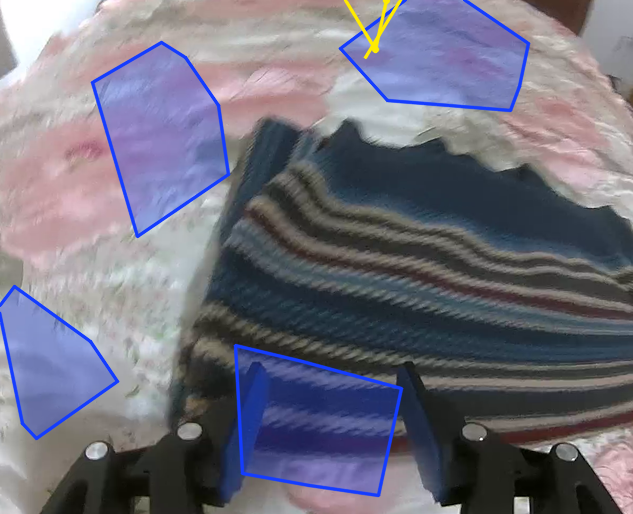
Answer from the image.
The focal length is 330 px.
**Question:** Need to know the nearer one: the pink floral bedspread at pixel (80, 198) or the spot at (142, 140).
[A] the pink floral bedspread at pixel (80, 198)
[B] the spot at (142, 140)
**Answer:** A

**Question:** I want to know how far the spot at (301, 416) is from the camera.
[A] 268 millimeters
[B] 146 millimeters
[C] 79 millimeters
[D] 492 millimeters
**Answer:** B

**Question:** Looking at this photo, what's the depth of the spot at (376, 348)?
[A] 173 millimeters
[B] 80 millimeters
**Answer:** A

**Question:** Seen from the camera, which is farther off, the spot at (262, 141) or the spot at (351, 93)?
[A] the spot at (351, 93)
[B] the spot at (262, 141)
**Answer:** A

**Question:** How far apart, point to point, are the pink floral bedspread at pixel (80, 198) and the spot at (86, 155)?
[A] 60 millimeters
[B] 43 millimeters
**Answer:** A

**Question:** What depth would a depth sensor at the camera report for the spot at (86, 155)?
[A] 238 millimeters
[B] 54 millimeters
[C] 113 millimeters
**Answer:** A

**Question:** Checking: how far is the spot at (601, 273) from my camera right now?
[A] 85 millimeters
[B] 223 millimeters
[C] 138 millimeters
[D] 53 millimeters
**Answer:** B

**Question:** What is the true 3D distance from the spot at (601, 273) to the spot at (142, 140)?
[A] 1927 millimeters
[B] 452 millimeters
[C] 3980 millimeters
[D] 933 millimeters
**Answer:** B

